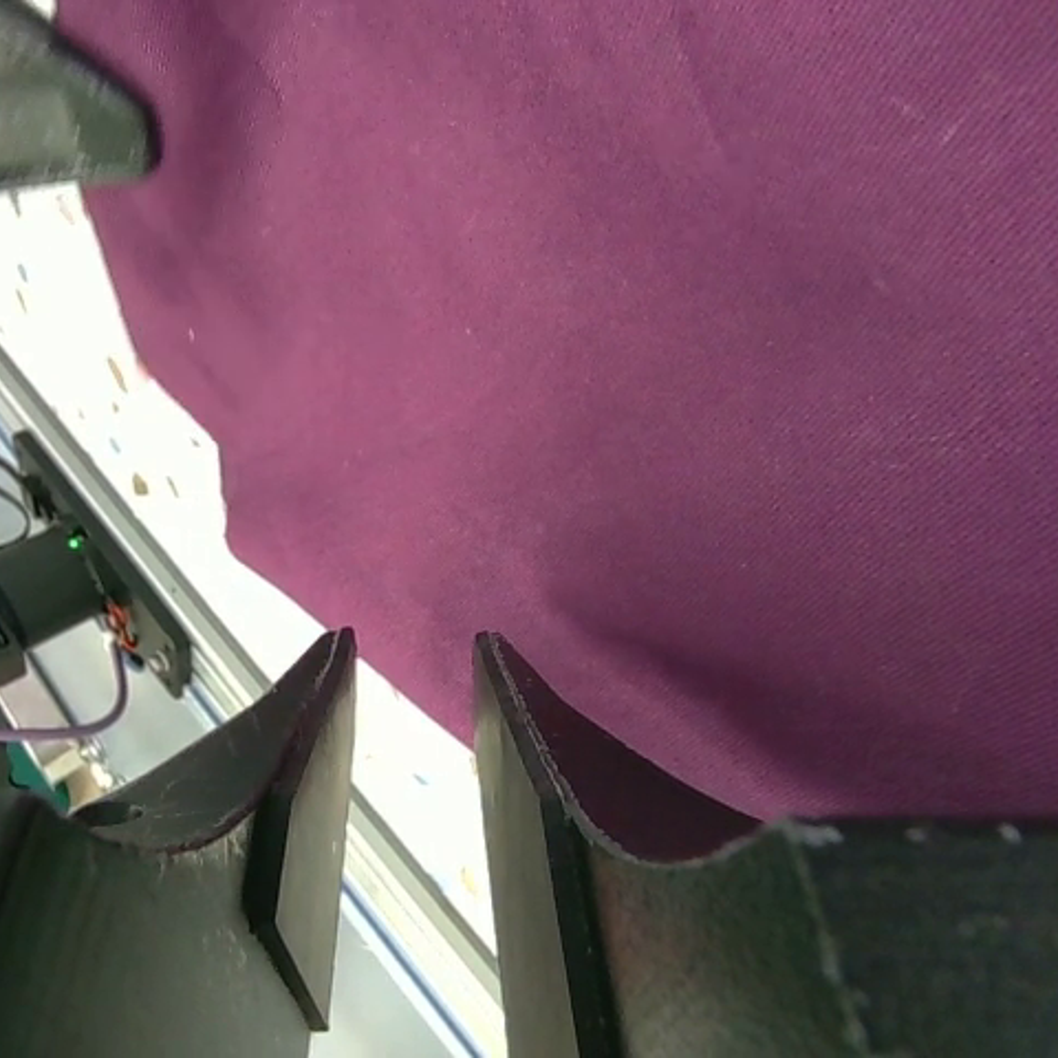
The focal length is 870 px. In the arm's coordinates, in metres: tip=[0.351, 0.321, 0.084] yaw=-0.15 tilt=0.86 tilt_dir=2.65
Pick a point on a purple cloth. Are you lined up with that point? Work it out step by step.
Purple cloth: at (651, 340)
Spot straight below the gripper: (513, 584)
Error right in the picture ≈ 0.020 m
Error up in the picture ≈ 0.055 m
Picture right, in the arm's axes = (cos(yaw), sin(yaw)) = (cos(-0.15), sin(-0.15)) = (0.989, -0.149)
Picture up, in the arm's axes = (-sin(yaw), cos(yaw)) = (0.149, 0.989)
Move = error right × picture right + error up × picture up = 0.020 × (0.989, -0.149) + 0.055 × (0.149, 0.989) = (0.028, 0.051) m
Goal = tip + move = (0.351, 0.321) + (0.028, 0.051) = (0.379, 0.372) m
Length of the move = √(0.028² + 0.051²) = 0.058 m
Lined up (within 0.02 m)? 0.058 ≥ 0.02, so no
